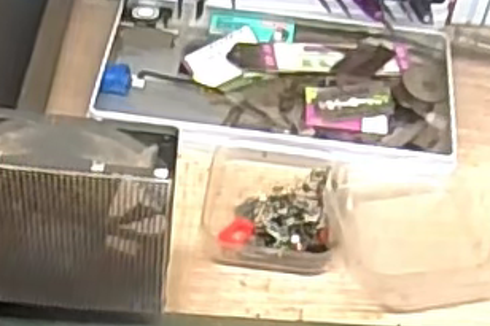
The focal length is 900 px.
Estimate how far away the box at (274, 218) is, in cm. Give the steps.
Edges: (201, 212), (328, 212)
Physical size ≈ 5.7 cm
Size in the image = 328 - 201 = 127 px
Depth = focal length × physical size / size in the image = 900 × 5.7 / 127 = 40.4 cm
